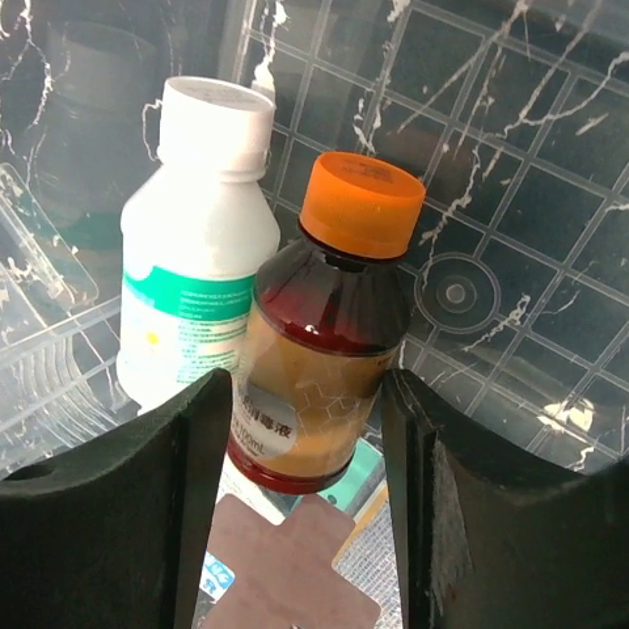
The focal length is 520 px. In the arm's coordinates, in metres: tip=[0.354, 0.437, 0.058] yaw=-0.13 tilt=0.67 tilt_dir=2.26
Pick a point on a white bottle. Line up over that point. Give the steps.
White bottle: at (199, 226)
Spot straight below the gripper: (305, 377)
Offset right in the image ≈ -0.028 m
Offset up in the image ≈ 0.043 m
Image right, in the arm's axes = (cos(yaw), sin(yaw)) = (cos(-0.13), sin(-0.13)) = (0.992, -0.130)
Image up, in the arm's axes = (-sin(yaw), cos(yaw)) = (0.130, 0.992)
Move = offset right × image right + offset up × image up = -0.028 × (0.992, -0.130) + 0.043 × (0.130, 0.992) = (-0.022, 0.046) m
New position = tip + move = (0.354, 0.437) + (-0.022, 0.046) = (0.332, 0.483) m
Distance to move = √((-0.022)² + 0.046²) = 0.051 m
Lined up to begin with (within 0.02 m)? 0.051 ≥ 0.02, so no
